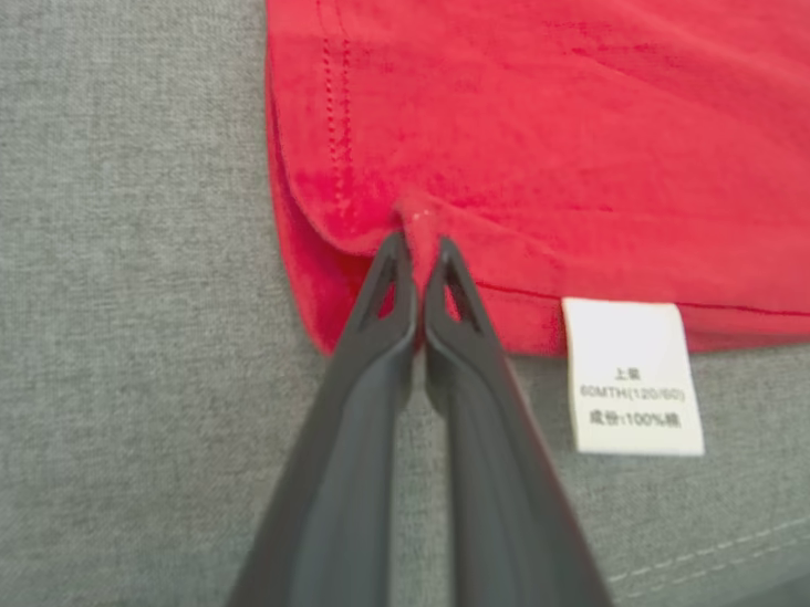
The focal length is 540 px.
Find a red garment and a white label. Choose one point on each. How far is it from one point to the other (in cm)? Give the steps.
Red garment: at (698, 71), depth: about 15.8 cm
White label: at (634, 408), depth: about 11.0 cm
Difference across the image: about 9.3 cm
Depth difference = 15.8 - 11.0 = 4.8 cm
Straight-line distance = sqrt(difference across the image^2 + depth difference^2) = sqrt(9.3^2 + 4.8^2) = 10.5 cm
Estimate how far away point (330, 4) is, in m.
0.14
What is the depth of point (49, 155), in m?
0.11
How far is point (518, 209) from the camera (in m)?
0.14
